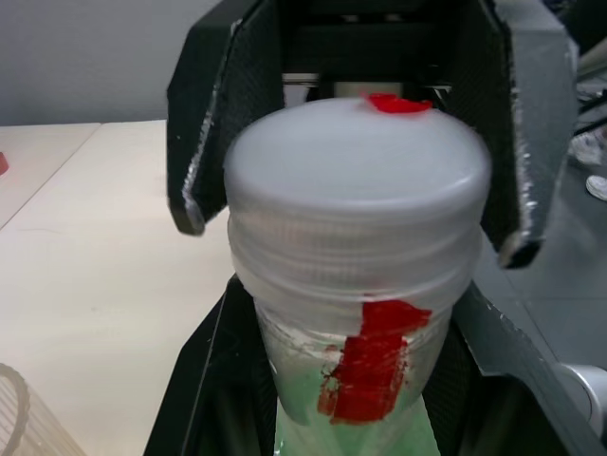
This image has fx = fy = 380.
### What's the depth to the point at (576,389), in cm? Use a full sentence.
Relative to the camera, the point at (576,389) sits at a depth of 29.9 cm.

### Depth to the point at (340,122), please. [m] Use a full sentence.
From where the picture was taken, the point at (340,122) is about 0.059 m away.

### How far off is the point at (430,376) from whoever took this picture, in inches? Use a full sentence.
The z-distance from the camera to the point at (430,376) is 2.7 in.

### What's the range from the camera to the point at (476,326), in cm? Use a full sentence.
The camera sees the point at (476,326) at a depth of 6.0 cm.

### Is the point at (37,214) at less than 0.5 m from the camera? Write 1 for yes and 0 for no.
1

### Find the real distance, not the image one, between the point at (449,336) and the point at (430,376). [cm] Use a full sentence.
The 3D distance between the point at (449,336) and the point at (430,376) comes to 1.1 cm.

